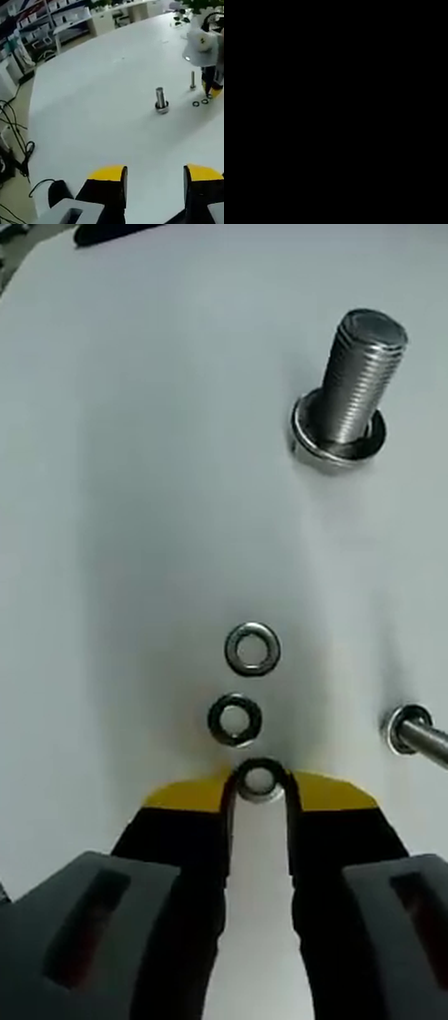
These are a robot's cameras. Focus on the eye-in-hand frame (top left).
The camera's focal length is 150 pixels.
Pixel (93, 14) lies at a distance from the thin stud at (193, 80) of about 3512 millimeters.
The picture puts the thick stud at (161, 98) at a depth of 346 millimeters.
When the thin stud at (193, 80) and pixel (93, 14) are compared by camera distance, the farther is pixel (93, 14).
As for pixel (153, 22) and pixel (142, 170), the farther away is pixel (153, 22).
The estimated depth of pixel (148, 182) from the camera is 268 millimeters.
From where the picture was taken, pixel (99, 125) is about 420 millimeters away.
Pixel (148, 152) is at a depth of 313 millimeters.
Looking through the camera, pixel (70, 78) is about 699 millimeters away.
